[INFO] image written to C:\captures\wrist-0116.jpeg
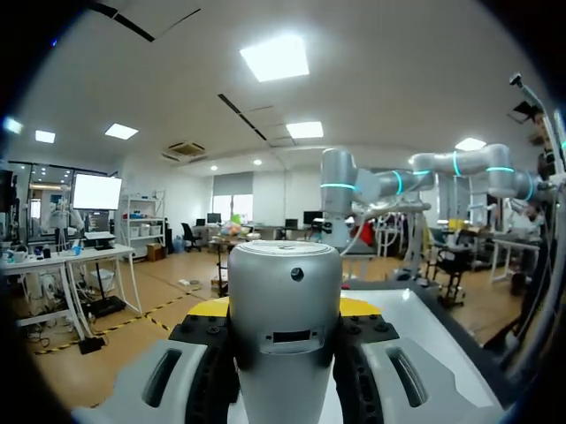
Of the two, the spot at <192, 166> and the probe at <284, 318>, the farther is the spot at <192, 166>.
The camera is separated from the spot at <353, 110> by 2.37 metres.
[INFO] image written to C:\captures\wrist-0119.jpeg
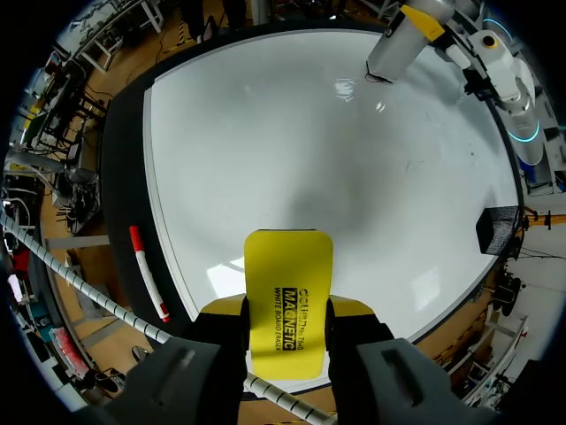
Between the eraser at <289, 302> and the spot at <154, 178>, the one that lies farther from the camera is the spot at <154, 178>.
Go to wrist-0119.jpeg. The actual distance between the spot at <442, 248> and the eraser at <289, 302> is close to 0.26 metres.
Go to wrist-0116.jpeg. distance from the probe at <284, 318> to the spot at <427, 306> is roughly 0.65 metres
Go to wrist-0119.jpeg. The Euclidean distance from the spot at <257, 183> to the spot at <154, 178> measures 0.15 metres.
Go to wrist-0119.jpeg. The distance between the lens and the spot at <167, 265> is 0.20 metres.
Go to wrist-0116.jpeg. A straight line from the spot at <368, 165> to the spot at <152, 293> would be 5.53 metres long.
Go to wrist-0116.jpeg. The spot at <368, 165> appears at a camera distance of 4.70 metres.
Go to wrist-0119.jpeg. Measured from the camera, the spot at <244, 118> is 0.21 metres away.
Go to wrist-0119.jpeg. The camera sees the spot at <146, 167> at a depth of 0.20 metres.
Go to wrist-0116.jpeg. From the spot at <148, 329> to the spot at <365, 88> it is 3.59 metres.
